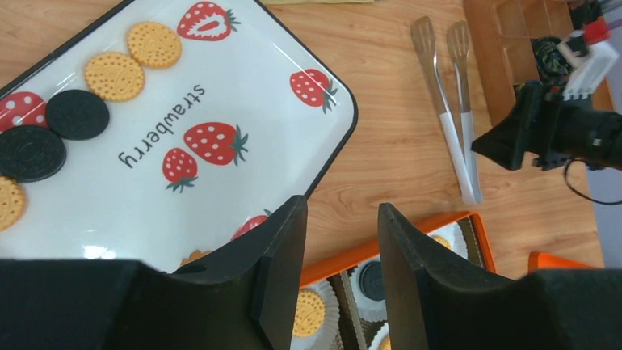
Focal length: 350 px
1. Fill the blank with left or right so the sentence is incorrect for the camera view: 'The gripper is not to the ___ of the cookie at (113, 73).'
Right.
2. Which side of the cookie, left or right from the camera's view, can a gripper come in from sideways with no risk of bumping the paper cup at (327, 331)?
Left.
